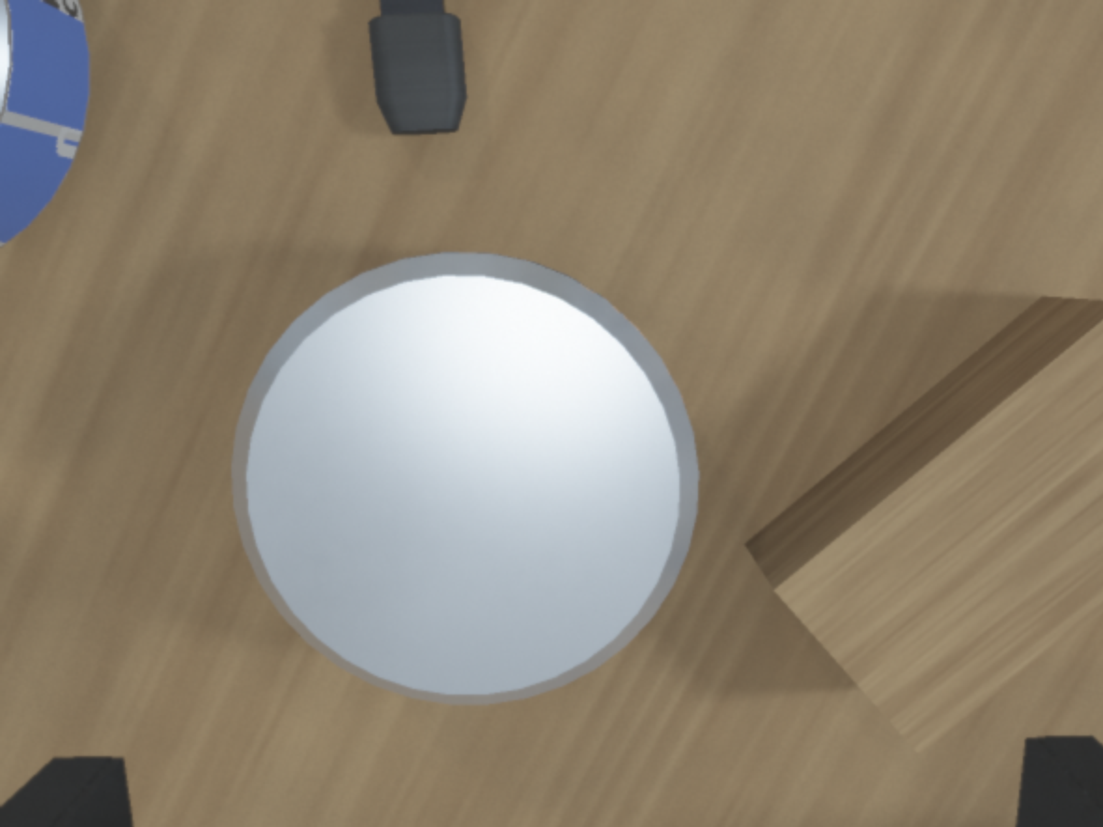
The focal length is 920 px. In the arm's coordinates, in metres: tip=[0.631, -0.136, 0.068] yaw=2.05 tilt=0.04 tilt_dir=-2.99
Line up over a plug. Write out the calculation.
Plug: pixel (418, 66)
Spot straight below the gripper: (573, 612)
Offset right in the image ≈ -0.028 m
Offset up in the image ≈ 0.100 m
Image right, in the arm's axes = (cos(yaw), sin(yaw)) = (cos(2.05), sin(2.05)) = (-0.461, 0.887)
Image up, in the arm's axes = (-sin(yaw), cos(yaw)) = (-0.887, -0.461)
Move = offset right * image right + offset up * image up = -0.028 * (-0.461, 0.887) + 0.100 * (-0.887, -0.461) = (-0.076, -0.071) m
Goal = tip + move = (0.631, -0.136) + (-0.076, -0.071) = (0.555, -0.207) m
Length of the move = sqrt((-0.076)^2 + (-0.071)^2) = 0.104 m
Lined up to begin with (within 0.02 m)? 0.104 >= 0.02, so no
